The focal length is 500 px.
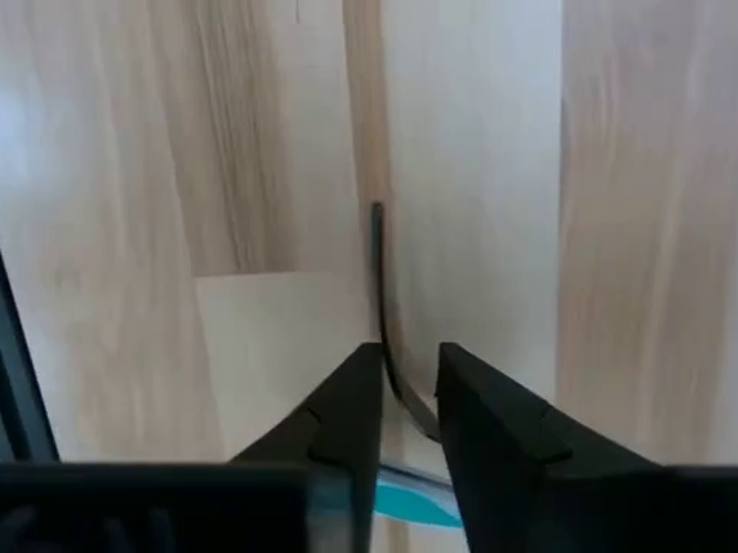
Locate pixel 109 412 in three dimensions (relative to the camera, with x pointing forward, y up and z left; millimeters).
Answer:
(141, -39, 74)

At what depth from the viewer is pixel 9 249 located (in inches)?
5.15

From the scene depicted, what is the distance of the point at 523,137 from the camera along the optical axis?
10.3 cm

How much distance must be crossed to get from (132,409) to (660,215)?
14.2 cm

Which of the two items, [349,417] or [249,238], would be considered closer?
[349,417]

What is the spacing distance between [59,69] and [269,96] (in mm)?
52

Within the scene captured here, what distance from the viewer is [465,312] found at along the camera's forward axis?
116 millimetres

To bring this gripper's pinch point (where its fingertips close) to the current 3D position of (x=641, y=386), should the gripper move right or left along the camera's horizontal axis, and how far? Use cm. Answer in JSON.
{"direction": "right", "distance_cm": 5.3}

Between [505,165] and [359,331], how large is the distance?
51mm

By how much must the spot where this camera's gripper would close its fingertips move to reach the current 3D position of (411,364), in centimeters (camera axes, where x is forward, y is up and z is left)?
(1.3, -0.3, -0.1)

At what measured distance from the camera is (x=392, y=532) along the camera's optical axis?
138 millimetres

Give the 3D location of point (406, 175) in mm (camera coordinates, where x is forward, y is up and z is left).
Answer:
(109, 22, -8)

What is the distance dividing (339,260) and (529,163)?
0.154 ft

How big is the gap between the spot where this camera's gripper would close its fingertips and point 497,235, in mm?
33

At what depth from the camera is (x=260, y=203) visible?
0.381 feet

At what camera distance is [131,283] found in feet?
0.420

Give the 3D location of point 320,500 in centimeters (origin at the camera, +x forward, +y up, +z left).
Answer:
(3.5, -1.6, 0.3)

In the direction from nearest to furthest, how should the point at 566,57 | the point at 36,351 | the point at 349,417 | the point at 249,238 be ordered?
the point at 349,417
the point at 566,57
the point at 249,238
the point at 36,351

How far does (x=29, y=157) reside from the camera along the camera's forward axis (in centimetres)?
12.2

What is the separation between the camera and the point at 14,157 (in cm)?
12.3

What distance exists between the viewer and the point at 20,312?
136 mm

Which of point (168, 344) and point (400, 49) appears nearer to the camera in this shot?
point (400, 49)

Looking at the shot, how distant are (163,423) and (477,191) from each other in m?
0.106

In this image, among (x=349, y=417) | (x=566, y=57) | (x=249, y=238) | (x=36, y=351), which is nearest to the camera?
(x=349, y=417)

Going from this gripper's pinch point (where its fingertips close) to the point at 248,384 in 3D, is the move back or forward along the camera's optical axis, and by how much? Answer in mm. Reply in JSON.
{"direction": "forward", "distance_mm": 22}

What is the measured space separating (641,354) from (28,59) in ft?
0.516
